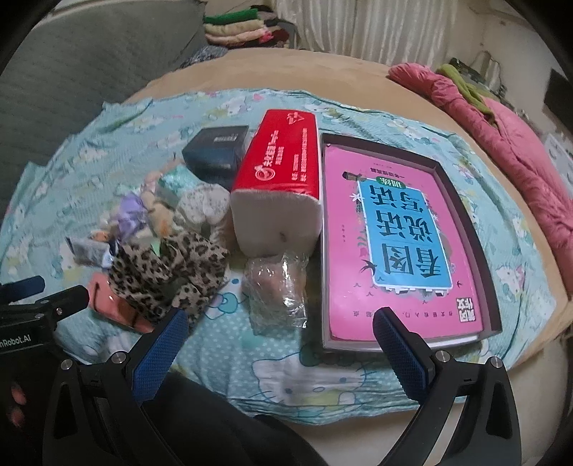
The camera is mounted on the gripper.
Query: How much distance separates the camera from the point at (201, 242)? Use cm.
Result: 15.9 cm
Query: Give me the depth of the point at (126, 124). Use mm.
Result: 421 mm
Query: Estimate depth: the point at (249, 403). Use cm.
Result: 16.5 cm
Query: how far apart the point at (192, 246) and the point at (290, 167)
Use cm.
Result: 10.1 cm
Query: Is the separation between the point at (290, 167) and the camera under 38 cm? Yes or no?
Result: yes
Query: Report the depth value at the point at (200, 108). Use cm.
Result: 45.0 cm
